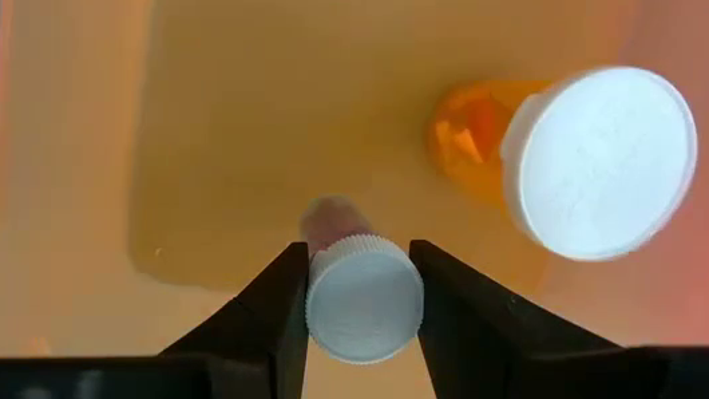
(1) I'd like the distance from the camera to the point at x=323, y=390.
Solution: Somewhere near 18.0 centimeters.
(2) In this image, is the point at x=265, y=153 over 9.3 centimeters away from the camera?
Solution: yes
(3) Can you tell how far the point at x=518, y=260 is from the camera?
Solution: Depth: 18.4 centimeters.
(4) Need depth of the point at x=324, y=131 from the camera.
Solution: I'd estimate 15.5 centimeters.
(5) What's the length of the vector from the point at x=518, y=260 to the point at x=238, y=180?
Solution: 11.8 centimeters or so.
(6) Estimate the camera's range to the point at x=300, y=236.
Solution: It's about 15.8 centimeters away.
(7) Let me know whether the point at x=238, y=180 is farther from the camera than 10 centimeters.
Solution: yes
